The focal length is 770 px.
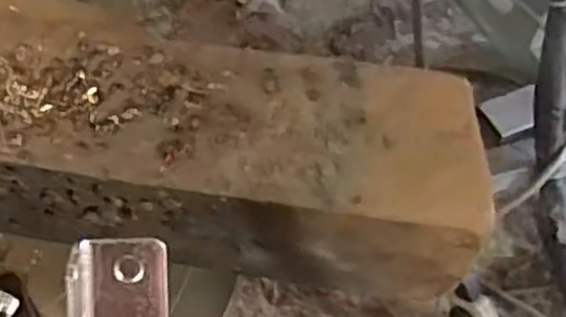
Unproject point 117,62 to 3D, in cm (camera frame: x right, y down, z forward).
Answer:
(-7.8, -4.6, 35.5)

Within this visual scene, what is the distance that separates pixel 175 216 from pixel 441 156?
118mm

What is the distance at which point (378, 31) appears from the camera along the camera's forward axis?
3.914 feet

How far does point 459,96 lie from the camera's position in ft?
1.187

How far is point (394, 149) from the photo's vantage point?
34.1 centimetres

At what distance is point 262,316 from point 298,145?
2.113 feet

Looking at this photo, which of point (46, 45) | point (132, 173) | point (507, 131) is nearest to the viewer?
point (132, 173)

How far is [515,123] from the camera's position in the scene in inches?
34.98

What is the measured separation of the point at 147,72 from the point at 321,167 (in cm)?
9.3

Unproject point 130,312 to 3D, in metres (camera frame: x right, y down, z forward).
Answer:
(-0.045, 0.045, 0.223)

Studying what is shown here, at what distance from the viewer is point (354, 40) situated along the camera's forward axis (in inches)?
46.65

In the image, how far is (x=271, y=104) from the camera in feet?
1.150

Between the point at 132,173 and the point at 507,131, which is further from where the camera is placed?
the point at 507,131

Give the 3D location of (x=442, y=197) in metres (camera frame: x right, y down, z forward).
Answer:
(0.064, 0.016, 0.328)

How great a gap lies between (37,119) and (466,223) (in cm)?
18.9

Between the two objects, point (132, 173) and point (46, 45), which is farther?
point (46, 45)

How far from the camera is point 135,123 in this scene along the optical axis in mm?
339

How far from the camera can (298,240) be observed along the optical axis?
13.85 inches

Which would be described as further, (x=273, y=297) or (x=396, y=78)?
(x=273, y=297)

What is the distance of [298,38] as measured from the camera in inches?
46.42

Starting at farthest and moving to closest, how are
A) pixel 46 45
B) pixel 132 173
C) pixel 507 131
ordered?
pixel 507 131
pixel 46 45
pixel 132 173

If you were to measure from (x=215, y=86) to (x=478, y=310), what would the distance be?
23.36 inches

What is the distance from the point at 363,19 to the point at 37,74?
905mm
